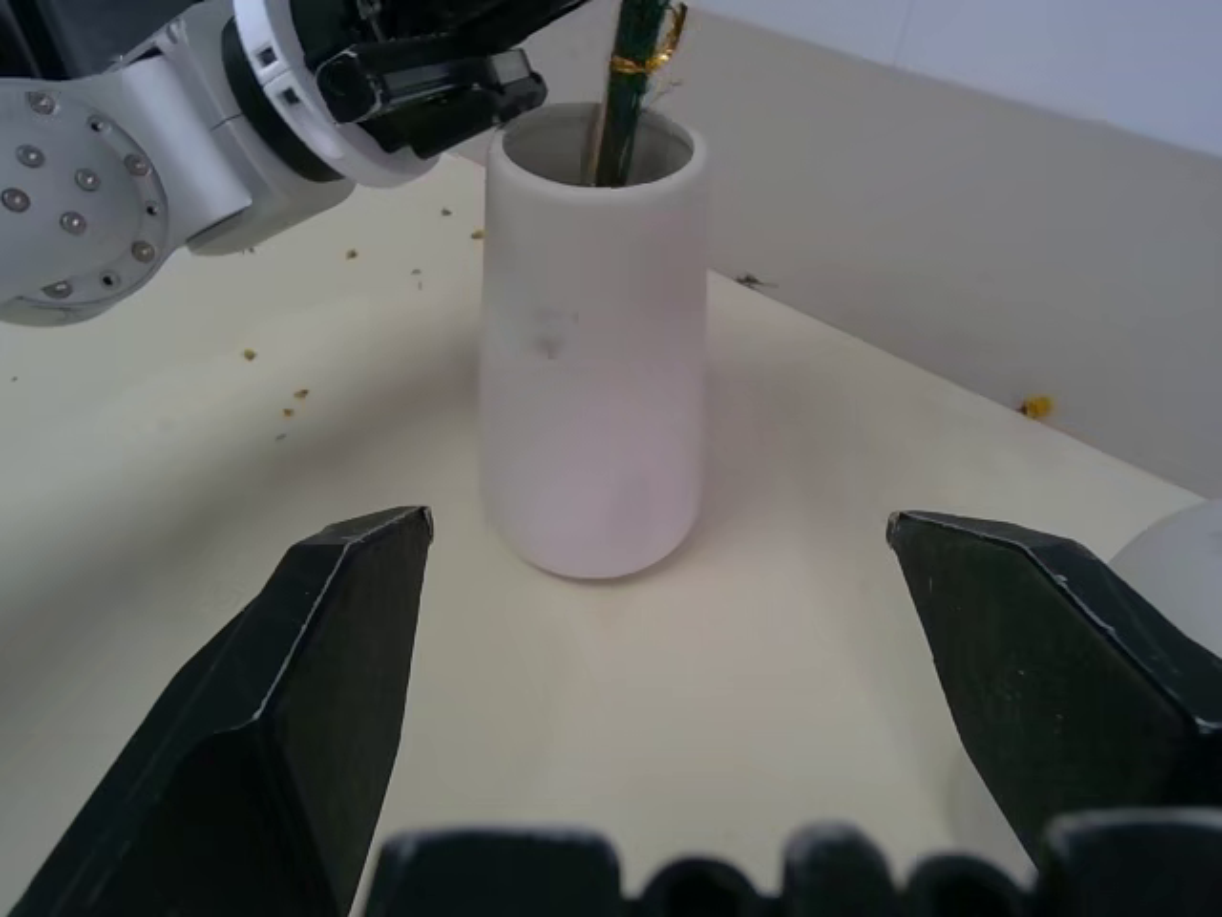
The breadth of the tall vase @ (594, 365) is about 6.5 cm.
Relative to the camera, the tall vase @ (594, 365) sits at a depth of 20.5 cm.
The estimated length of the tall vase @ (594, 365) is 14.9 cm.
